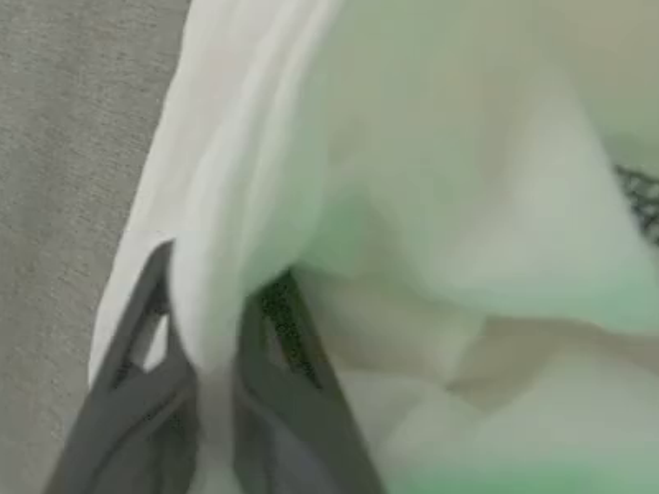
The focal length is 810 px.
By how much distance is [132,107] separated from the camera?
25.4cm

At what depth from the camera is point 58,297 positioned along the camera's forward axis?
0.26 meters

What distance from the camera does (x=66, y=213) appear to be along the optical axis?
26.4 centimetres

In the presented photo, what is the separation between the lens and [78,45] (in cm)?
27.3
